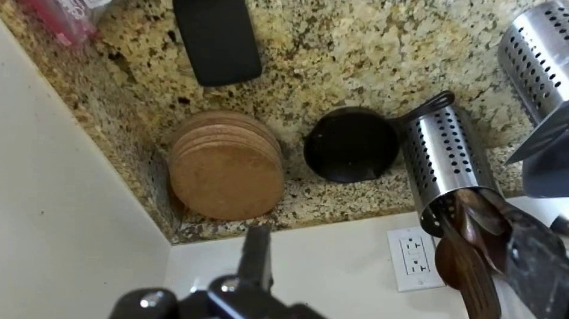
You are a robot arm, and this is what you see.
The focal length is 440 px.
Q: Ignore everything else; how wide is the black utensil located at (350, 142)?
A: 15.5 centimetres
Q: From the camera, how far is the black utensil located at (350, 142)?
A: 72.5 centimetres
